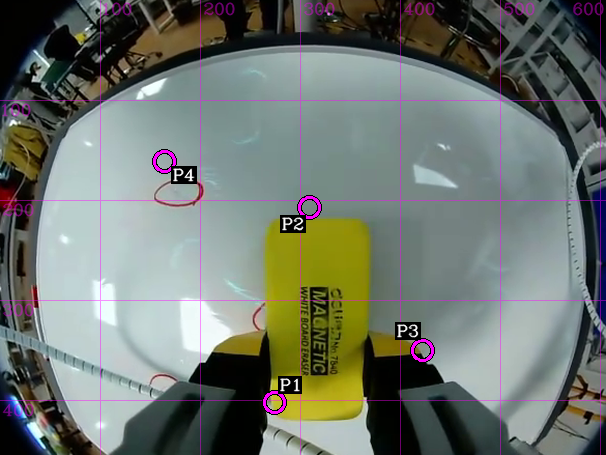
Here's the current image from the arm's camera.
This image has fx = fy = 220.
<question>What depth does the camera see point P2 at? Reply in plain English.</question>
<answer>The camera is 5 inches from point P2.</answer>
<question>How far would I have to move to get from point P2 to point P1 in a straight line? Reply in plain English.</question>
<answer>My estimate is 4 inches.</answer>
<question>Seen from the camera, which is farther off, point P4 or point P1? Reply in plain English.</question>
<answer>The farther one is point P4.</answer>
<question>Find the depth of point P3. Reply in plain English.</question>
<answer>About 4 inches from the camera.</answer>
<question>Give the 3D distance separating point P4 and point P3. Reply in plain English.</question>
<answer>Estimated: 9 inches.</answer>
